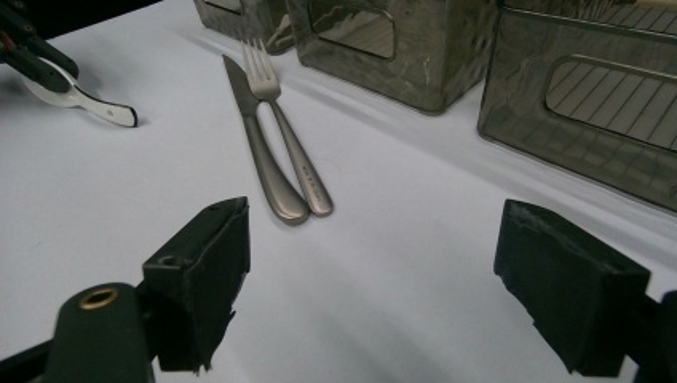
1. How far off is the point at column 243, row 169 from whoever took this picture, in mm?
about 221mm
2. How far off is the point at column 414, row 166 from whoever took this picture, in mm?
about 201mm
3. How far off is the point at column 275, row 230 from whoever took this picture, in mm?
about 183mm
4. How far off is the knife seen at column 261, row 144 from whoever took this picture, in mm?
about 231mm
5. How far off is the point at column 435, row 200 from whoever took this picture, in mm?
about 181mm
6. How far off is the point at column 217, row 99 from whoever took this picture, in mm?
about 287mm
